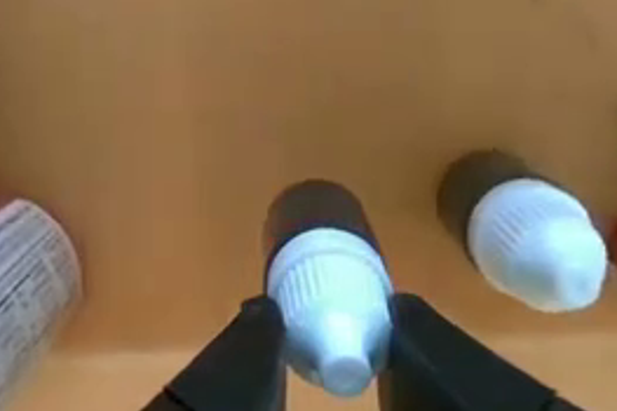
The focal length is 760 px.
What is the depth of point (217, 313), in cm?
15.6
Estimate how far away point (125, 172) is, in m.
0.149
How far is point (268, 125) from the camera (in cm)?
14.6
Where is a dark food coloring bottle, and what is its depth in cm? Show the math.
Pixel: (514, 217)
Edge pixels: (489, 280), (555, 186)
Size in the image = √((555 - 489)² + (280 - 186)²) = 115 px
Actual size ≈ 1.7 cm
Depth = focal length · actual size / size in the image = 760 · 1.7 / 115 = 11.2 cm
